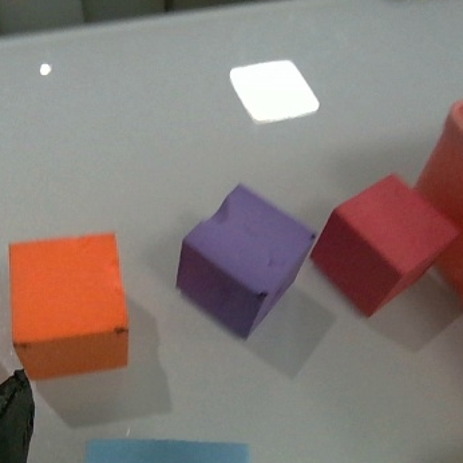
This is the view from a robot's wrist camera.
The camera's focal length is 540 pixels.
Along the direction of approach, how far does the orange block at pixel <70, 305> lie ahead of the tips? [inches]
5.9 inches
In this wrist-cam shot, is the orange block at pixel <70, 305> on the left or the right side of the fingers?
Left
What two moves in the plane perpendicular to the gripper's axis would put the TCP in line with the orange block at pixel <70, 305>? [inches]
2.8 inches left and 3.7 inches down
